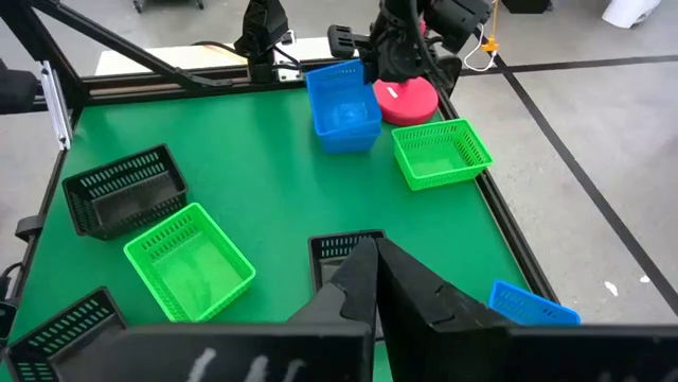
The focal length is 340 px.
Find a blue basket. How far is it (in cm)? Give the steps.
Position in the image: (344, 106)
Edges: (333, 65), (354, 149)
Size in pixels = √((354 - 333)² + (149 - 65)²) = 87 px
Physical size ≈ 16.8 cm
Distance = focal length · physical size / size in pixels = 340 · 16.8 / 87 = 65.7 cm
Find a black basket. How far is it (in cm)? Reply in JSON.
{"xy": [128, 192], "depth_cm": 56.3}
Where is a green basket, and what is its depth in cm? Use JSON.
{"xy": [196, 272], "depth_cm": 49.7}
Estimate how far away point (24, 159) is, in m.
1.598
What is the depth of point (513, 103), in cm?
205.4
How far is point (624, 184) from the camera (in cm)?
174.7
